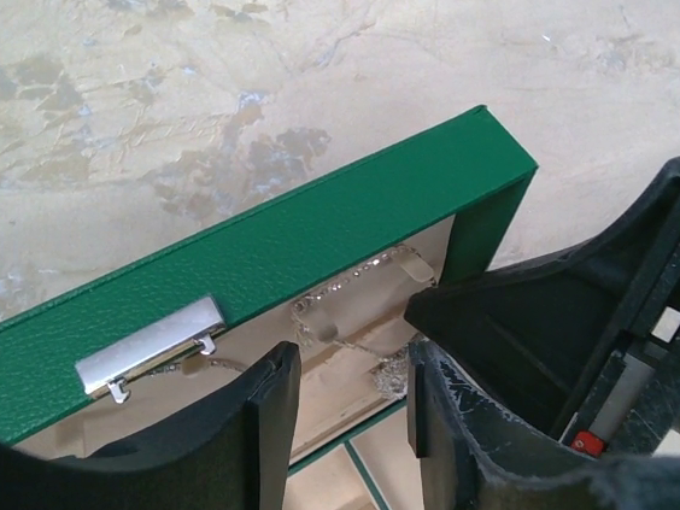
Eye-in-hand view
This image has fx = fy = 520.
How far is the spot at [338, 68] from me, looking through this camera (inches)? Roughly 15.8 inches
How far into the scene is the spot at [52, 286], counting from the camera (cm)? Roughly 33.8 centimeters
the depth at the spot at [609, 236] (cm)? Roughly 14.5 centimeters
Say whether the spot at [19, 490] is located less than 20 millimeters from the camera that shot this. No
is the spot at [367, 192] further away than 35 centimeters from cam No
